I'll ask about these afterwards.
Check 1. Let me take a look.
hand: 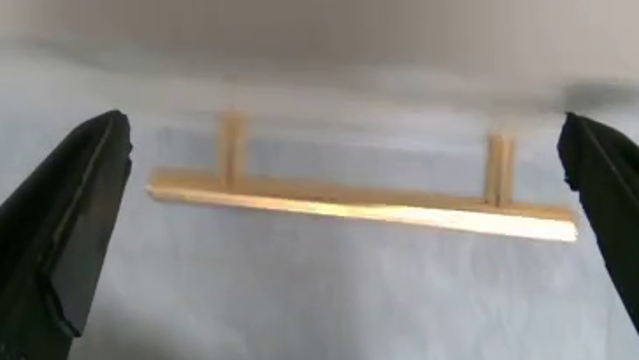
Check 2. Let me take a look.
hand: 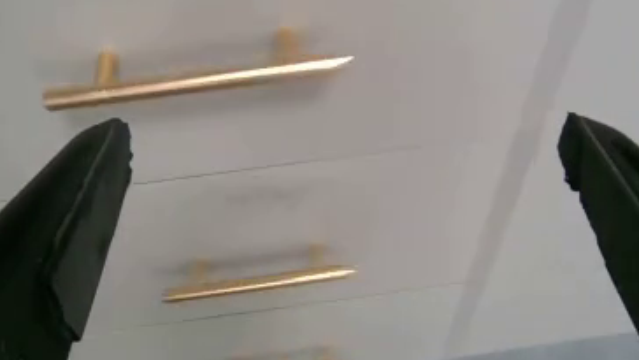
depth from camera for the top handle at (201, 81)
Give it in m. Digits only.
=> 0.306
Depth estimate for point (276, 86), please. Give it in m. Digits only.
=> 0.337
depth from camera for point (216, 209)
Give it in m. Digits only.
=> 0.425
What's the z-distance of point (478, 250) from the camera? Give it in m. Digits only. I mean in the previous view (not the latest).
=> 0.635
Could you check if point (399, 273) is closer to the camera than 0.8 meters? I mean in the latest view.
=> yes
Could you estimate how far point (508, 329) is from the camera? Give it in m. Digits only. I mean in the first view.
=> 0.641
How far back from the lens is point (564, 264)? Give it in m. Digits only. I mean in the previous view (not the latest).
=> 0.633
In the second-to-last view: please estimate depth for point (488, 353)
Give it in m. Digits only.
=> 0.644
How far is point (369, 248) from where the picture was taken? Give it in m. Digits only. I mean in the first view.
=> 0.640
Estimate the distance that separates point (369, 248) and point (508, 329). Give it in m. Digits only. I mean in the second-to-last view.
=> 0.174
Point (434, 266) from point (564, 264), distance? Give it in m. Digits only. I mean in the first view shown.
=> 0.139
